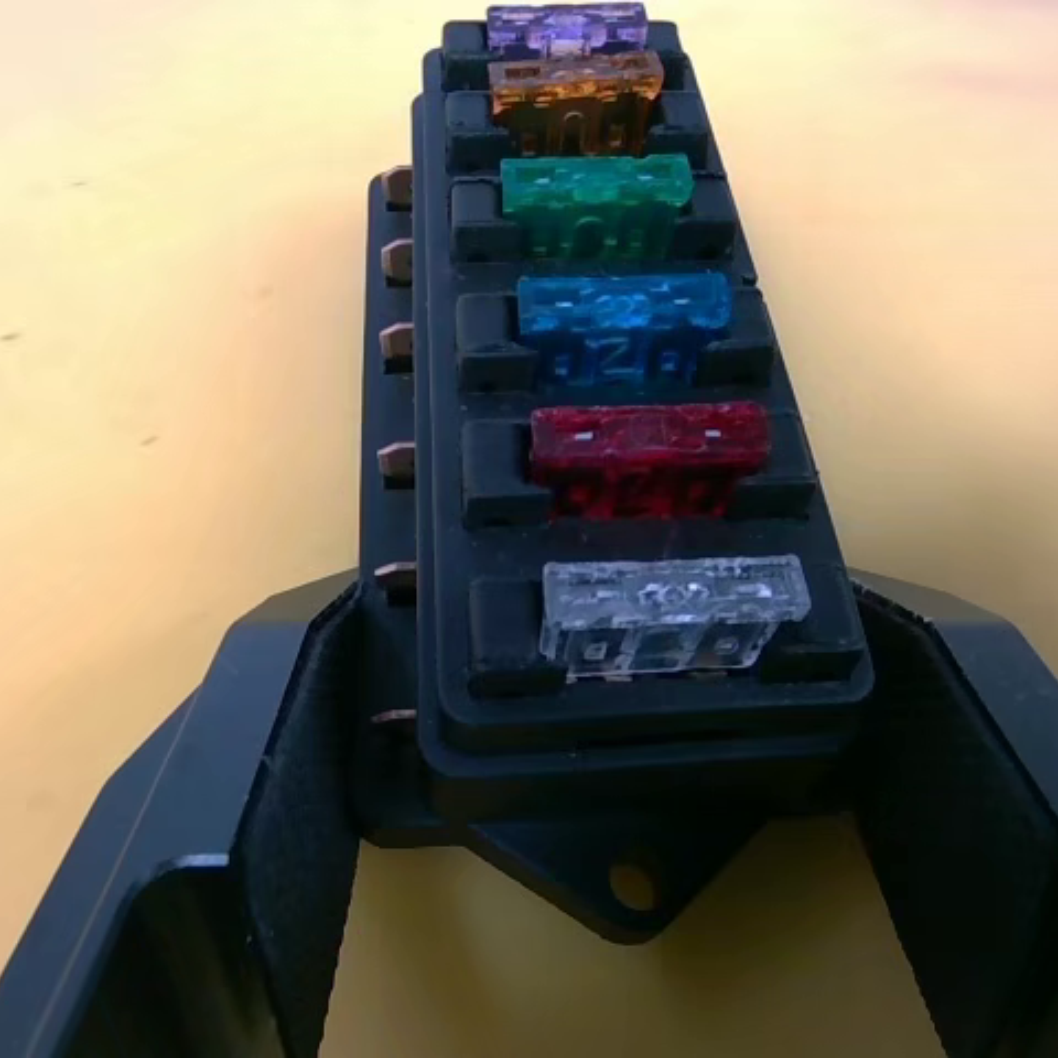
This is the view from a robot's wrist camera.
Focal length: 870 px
The maximum extent of the small fuses is roughly 2.2 centimeters.
In reality, the small fuses is 1.2 centimeters wide.
